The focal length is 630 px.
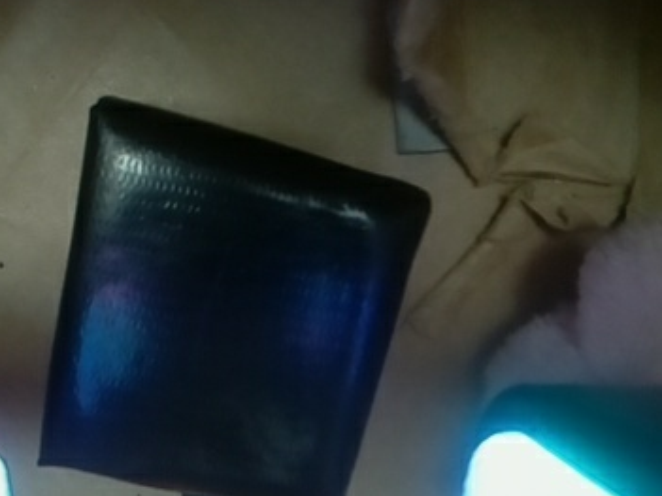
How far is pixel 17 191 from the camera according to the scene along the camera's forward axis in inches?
3.46

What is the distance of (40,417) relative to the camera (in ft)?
0.304

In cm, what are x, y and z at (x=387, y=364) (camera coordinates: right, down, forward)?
(0.9, 1.8, 10.1)

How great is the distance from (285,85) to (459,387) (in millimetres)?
55

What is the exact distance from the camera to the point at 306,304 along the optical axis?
85 mm

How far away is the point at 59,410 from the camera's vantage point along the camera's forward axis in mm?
82

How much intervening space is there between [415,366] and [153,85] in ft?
0.195

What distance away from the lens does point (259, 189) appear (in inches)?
3.23

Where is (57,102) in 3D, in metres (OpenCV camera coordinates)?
(-0.041, -0.022, 0.088)

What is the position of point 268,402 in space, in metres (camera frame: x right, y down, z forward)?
(-0.008, 0.021, 0.086)

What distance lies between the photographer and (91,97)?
8.8 centimetres

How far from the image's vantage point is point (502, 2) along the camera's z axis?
0.098 meters

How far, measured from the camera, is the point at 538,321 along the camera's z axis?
0.337 feet

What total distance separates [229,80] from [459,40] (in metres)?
0.035

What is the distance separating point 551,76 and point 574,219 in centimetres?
2.2

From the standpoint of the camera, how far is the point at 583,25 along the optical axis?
100 millimetres

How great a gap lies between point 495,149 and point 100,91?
0.061 meters
